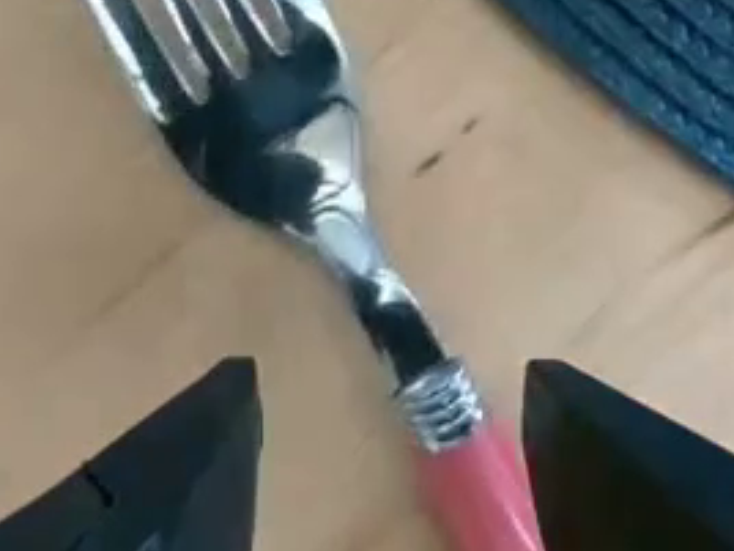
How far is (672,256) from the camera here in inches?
6.90

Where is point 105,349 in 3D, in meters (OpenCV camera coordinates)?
(-0.044, 0.012, 0.146)

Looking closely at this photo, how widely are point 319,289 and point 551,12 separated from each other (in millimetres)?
63

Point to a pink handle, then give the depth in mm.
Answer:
(510, 546), 160 mm

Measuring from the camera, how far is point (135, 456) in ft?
0.25

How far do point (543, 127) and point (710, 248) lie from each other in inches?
1.66

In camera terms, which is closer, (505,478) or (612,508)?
(612,508)

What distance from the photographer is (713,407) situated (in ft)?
0.59

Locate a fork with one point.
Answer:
(272, 124)

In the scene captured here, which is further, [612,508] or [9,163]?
[9,163]

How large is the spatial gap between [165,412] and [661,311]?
4.60 inches

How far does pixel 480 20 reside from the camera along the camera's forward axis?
156mm

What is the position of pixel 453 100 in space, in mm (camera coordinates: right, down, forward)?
(15, -31, 157)

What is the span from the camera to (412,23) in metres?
0.15

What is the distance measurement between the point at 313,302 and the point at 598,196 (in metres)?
0.06

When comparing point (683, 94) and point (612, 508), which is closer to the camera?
point (612, 508)

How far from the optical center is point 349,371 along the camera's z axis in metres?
0.16

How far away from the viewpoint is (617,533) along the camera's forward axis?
0.08 m

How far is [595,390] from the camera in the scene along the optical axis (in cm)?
9.5
